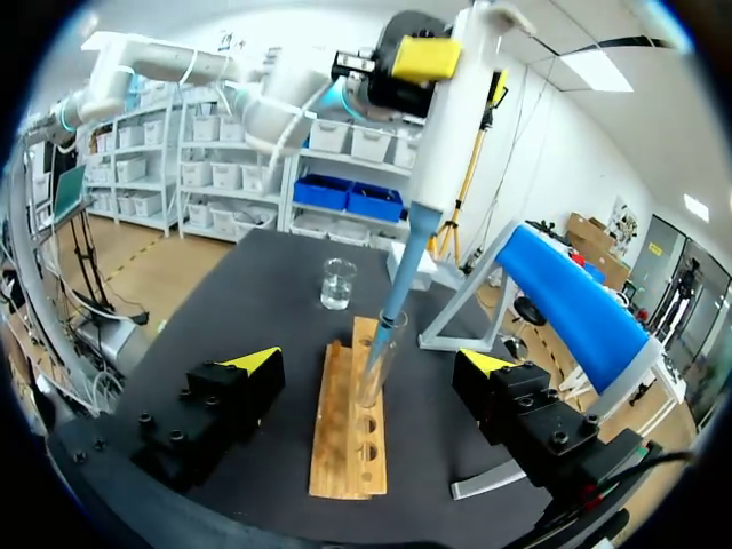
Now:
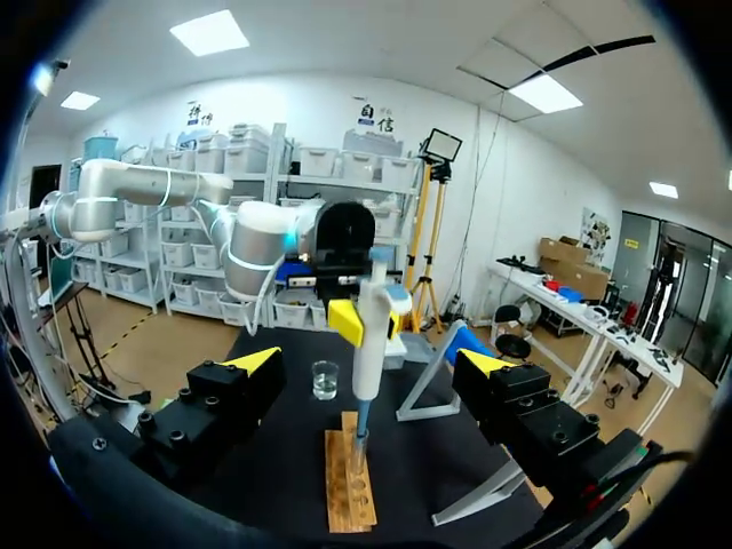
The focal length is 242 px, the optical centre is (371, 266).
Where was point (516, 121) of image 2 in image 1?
[563, 91]
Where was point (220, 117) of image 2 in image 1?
[253, 43]
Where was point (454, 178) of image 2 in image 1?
[494, 128]
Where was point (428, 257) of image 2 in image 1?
[457, 202]
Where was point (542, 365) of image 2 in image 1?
[552, 340]
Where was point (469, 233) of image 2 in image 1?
[501, 188]
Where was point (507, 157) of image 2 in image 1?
[549, 122]
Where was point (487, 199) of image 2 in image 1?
[524, 159]
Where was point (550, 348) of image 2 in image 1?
hidden
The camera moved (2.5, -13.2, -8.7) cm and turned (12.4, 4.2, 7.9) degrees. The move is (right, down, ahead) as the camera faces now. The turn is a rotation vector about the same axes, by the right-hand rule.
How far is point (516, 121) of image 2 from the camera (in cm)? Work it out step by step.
In image 1: (563, 91)
Lens distortion: too large to triangulate
Depth by eye ≈ 227.3 cm
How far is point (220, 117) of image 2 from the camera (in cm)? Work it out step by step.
In image 1: (253, 43)
Lens distortion: too large to triangulate
Depth by eye ≈ 185.1 cm
